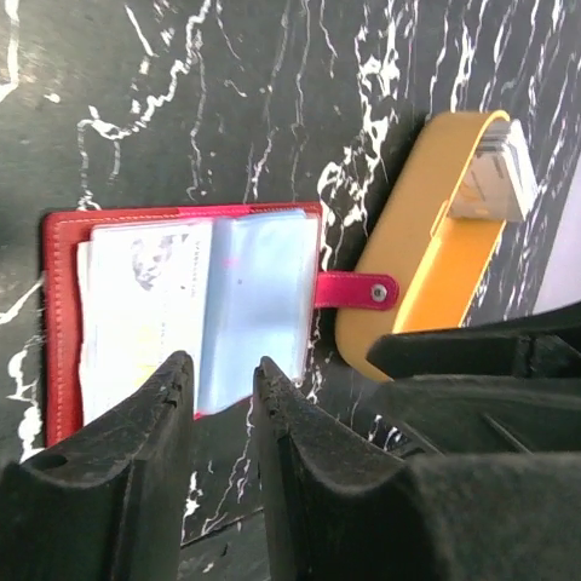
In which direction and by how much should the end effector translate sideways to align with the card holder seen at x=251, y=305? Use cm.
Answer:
right by 1.3 centimetres
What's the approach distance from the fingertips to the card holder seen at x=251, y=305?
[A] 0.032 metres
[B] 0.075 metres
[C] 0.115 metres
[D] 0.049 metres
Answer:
[B]
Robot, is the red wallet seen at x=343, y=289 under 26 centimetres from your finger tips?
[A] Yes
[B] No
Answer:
[A]
